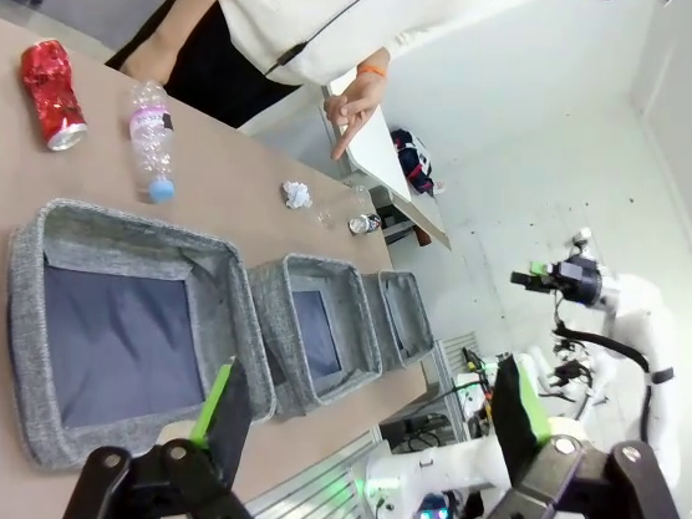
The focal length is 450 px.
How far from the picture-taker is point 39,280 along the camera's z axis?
0.963 feet

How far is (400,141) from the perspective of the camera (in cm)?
266.8

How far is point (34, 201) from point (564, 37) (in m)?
2.889

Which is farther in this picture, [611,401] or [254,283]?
[611,401]

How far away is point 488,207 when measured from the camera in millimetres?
3755

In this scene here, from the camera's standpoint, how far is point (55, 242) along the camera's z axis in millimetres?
381

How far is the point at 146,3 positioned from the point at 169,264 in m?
1.604

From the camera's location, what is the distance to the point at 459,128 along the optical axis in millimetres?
3328

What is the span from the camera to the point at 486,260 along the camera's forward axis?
12.197 feet

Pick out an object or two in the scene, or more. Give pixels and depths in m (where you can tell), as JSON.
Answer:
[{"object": "red crushed can", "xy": [51, 96], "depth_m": 0.394}, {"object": "clear plastic bottle", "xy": [146, 135]}]

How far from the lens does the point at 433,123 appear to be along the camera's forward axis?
125.76 inches

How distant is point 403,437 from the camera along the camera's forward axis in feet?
7.236

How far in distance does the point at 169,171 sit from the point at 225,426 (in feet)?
1.822

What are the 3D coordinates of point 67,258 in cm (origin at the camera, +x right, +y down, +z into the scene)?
(-28.1, 0.0, 39.6)

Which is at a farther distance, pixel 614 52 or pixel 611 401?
pixel 611 401

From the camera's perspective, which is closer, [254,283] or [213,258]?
[213,258]

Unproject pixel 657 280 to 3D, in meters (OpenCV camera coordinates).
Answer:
(2.569, 0.183, 3.098)

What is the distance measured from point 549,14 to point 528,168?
1688 mm
